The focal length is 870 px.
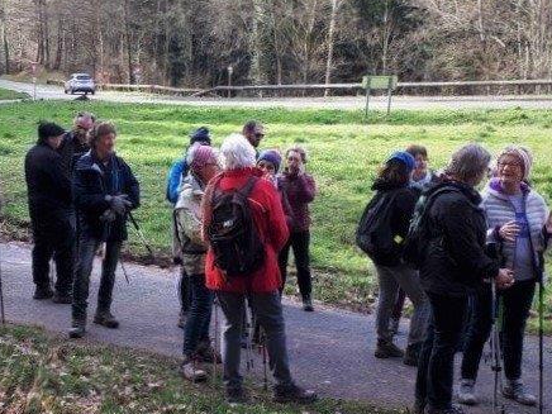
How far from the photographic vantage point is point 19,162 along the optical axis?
21.6 metres

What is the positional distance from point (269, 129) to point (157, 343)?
19456 millimetres

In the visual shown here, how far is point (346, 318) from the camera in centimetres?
1072

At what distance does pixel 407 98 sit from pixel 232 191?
98.6ft

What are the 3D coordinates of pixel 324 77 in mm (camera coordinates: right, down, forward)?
(2885, -7889, 53729)

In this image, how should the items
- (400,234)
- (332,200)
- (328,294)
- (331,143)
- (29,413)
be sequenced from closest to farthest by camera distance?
(29,413), (400,234), (328,294), (332,200), (331,143)

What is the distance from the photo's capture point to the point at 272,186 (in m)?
7.42

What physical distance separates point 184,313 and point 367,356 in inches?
79.9

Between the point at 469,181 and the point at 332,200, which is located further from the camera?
the point at 332,200

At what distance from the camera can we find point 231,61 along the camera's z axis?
6220 cm

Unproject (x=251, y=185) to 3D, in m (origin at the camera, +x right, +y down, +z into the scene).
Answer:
(-0.21, -0.18, 7.24)

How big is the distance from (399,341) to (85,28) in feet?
208

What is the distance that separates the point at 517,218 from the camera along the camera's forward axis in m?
8.21

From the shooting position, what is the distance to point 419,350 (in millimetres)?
8670

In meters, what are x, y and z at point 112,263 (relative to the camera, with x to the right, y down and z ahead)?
(-1.83, 0.64, 9.63)

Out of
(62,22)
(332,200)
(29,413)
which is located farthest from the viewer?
(62,22)

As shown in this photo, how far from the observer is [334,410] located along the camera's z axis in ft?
24.6

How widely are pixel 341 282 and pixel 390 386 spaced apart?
3807mm

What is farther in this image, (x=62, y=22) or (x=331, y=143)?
(x=62, y=22)

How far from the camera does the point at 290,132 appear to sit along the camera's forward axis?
2735 cm

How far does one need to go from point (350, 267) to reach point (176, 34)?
52011mm

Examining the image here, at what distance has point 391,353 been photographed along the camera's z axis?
9.24 meters
